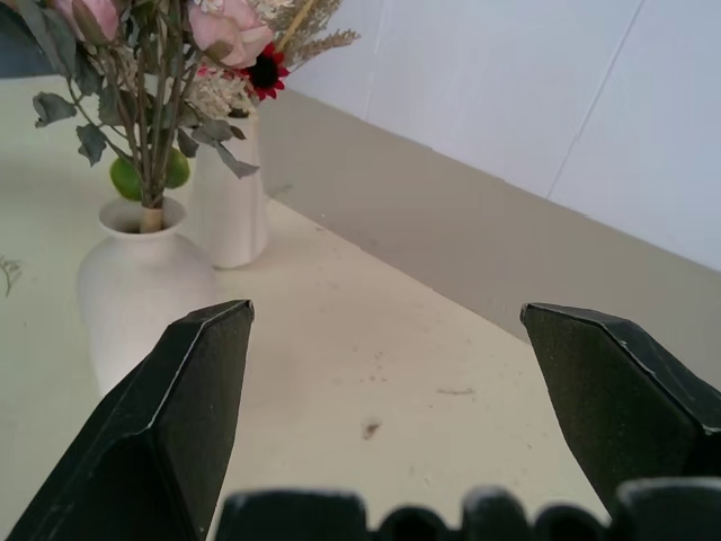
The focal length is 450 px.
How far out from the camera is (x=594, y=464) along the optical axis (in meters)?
0.08

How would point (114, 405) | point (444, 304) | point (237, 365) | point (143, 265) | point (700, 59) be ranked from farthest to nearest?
point (700, 59) → point (444, 304) → point (143, 265) → point (237, 365) → point (114, 405)

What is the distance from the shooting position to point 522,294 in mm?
508

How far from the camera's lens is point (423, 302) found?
0.46 m

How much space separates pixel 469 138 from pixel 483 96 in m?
0.07

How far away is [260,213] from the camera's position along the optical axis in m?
0.43

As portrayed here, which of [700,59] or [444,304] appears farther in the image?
[700,59]

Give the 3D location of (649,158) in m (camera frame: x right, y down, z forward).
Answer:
(0.420, -0.157, 0.637)

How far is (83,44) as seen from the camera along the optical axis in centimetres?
19.8

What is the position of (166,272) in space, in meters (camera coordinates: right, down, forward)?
(-0.102, 0.002, 0.239)

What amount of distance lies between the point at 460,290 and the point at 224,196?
0.26 metres

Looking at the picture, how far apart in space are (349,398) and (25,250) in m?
0.32

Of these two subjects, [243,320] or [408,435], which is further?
[408,435]

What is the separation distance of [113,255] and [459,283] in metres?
0.36

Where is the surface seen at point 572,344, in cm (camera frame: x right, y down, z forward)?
(4.1, 1.4, 8.4)

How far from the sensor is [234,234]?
41.9 centimetres

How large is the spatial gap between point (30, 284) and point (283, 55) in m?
0.28

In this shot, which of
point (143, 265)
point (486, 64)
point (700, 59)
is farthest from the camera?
point (486, 64)

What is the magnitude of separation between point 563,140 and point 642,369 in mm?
718

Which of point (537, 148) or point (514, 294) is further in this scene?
point (537, 148)

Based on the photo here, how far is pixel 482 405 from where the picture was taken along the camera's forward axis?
1.190 ft

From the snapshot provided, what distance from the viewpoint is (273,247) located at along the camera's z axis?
486 mm

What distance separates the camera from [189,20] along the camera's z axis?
0.677ft
